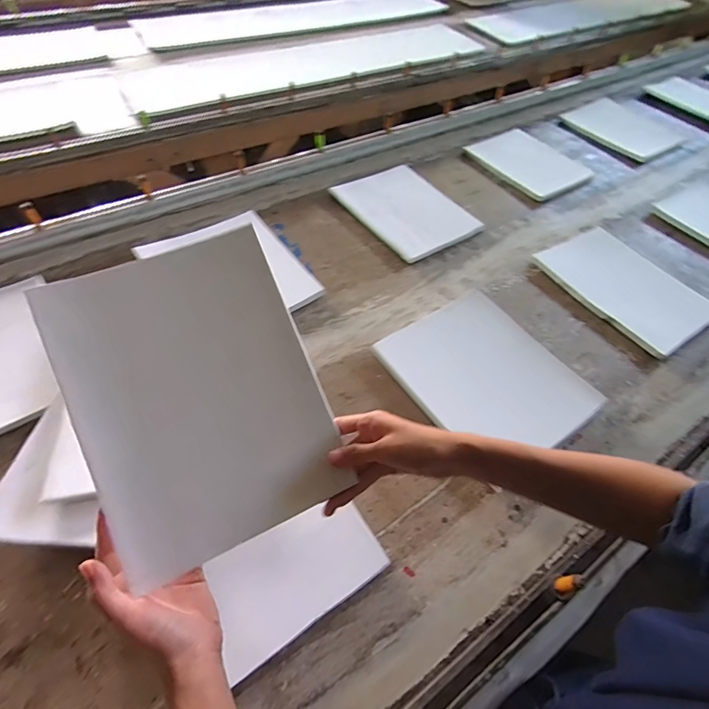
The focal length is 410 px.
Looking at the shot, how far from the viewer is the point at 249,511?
15.25 inches

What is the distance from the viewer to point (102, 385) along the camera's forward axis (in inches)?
14.40

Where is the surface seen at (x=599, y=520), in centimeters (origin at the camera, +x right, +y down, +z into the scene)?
(21.1, 14.3, 35.3)

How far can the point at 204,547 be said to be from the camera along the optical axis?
0.362 metres

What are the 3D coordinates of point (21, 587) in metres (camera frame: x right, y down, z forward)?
(-0.342, 0.239, 0.441)

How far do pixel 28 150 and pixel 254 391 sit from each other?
1.071 meters

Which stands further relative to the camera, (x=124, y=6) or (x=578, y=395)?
(x=124, y=6)

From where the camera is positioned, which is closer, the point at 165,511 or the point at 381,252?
the point at 165,511

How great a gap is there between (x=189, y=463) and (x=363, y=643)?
0.834ft

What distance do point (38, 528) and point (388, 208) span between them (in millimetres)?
734

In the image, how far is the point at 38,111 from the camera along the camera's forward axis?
1186 mm

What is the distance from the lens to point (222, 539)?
37.0 cm

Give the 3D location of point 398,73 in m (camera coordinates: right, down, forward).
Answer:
(0.147, -0.945, 1.369)

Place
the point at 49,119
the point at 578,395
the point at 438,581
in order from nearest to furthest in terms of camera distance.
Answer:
the point at 438,581 → the point at 578,395 → the point at 49,119

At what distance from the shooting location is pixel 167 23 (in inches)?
62.17

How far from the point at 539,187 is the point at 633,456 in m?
0.889

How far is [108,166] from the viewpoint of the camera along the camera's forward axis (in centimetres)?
115.1

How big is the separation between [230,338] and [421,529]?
31.0 cm

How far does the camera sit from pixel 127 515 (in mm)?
346

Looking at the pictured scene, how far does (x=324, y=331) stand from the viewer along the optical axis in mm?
665

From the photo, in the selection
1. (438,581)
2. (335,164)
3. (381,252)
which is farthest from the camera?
(335,164)

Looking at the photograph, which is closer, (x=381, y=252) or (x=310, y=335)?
(x=310, y=335)

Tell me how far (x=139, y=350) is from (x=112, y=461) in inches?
3.89
